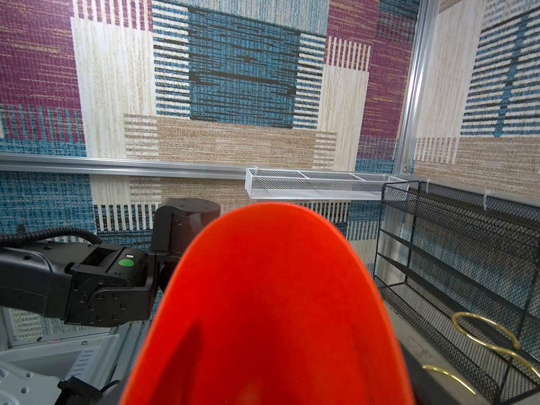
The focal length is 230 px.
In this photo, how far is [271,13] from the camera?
1.716 feet

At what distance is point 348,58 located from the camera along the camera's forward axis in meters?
0.593

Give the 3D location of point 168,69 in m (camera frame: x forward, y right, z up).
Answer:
(0.501, -0.219, 0.272)

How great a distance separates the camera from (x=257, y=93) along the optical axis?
1.831 ft

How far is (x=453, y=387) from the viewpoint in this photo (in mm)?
61

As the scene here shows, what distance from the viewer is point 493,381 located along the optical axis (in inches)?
16.76

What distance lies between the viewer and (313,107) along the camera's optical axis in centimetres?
60.1

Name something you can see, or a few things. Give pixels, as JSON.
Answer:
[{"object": "bowl", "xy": [265, 316]}]

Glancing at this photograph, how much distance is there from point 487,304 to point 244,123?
26.57 inches

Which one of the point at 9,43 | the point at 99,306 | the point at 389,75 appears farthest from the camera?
the point at 389,75

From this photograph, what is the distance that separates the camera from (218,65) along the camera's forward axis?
1.714ft

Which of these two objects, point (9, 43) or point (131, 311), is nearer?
point (131, 311)

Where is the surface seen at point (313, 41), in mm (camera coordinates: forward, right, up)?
(561, 109, 377)

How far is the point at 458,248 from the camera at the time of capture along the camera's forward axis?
55.8 cm

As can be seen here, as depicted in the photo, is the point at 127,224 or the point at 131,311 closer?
the point at 131,311

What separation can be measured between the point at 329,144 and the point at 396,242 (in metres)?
0.381

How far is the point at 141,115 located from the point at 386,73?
647 millimetres

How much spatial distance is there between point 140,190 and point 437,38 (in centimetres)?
84.9
